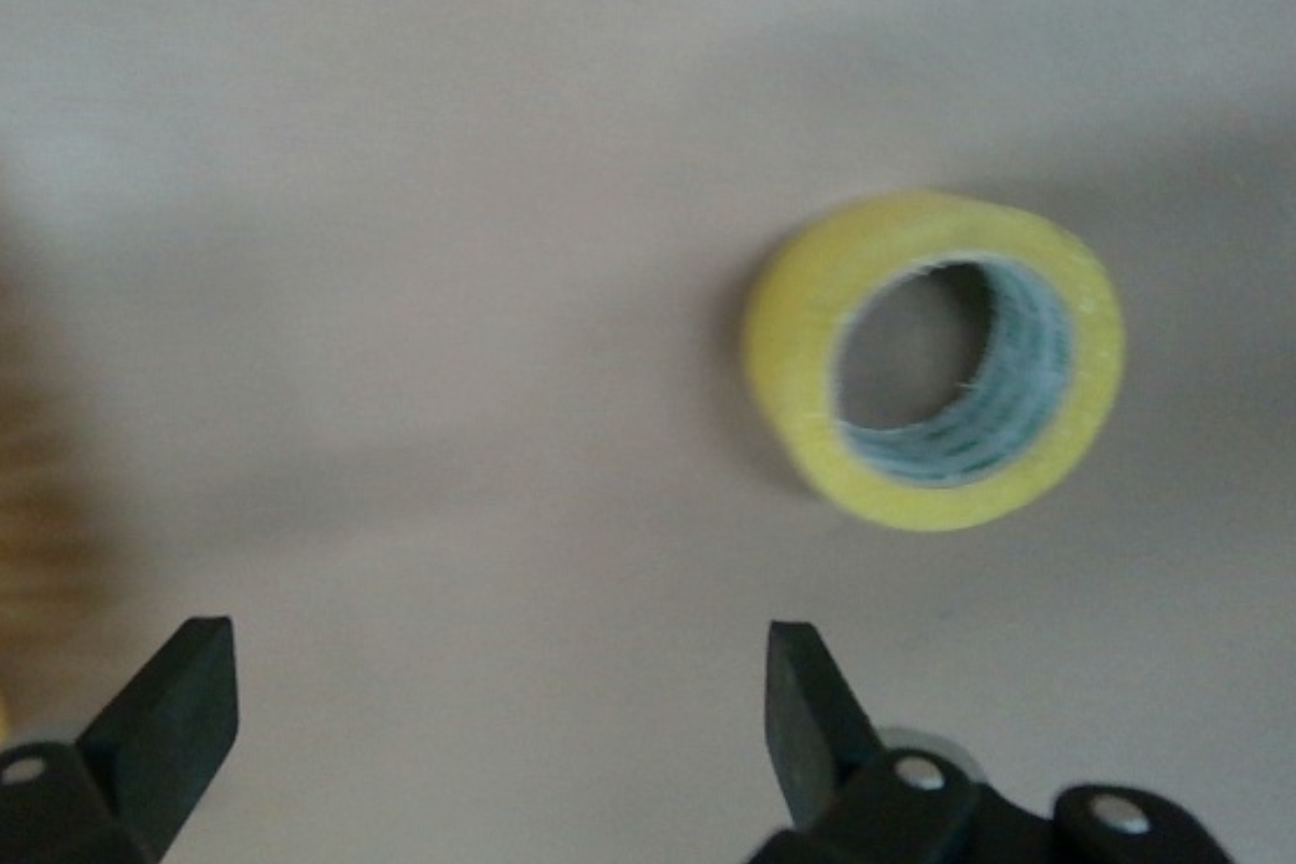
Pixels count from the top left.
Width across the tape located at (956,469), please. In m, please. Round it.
About 0.11 m.
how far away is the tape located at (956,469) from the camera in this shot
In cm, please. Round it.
About 31 cm.
